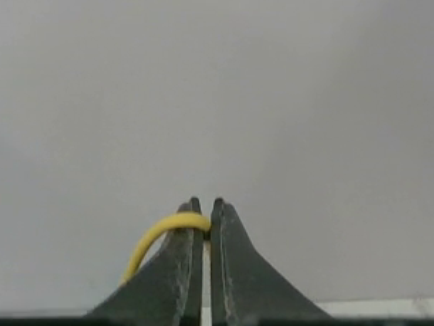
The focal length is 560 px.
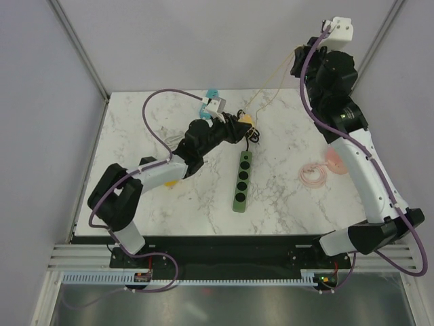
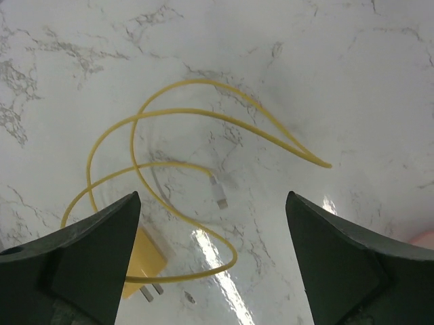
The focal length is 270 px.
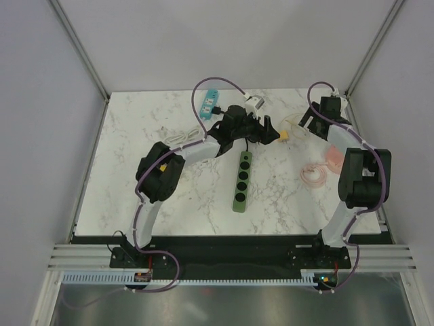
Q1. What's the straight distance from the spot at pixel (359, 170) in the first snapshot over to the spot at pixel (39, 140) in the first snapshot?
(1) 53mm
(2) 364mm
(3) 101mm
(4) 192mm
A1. 2

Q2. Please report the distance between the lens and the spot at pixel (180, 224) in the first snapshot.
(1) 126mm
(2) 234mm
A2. 1

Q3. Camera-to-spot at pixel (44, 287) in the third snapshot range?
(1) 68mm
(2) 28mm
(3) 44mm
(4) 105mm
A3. 1

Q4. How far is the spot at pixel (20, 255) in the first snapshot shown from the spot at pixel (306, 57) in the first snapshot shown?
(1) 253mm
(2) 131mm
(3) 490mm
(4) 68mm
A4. 3

